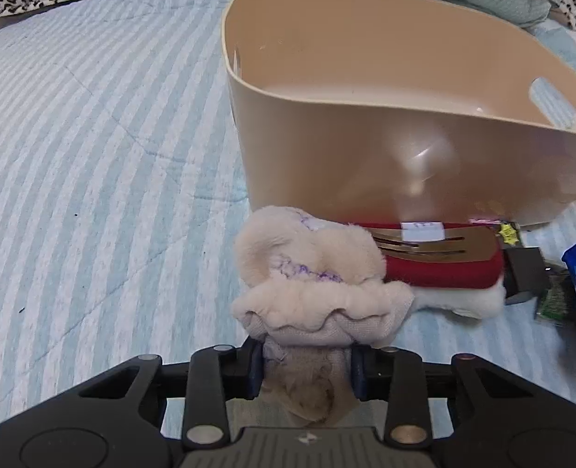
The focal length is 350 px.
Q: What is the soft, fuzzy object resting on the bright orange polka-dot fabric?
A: The fabric under the fuzzy object is light blue with stripes, not orange with polka dots.
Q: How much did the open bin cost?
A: The photo can't tell us what the bin cost.
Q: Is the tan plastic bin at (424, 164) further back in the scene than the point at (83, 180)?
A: no
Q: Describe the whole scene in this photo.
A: A black gripper reaches toward a pale pink, fuzzy, soft object lying on light blue striped fabric. Behind it is a large tan open bin, with a dark red item and some other small objects lying beside it.
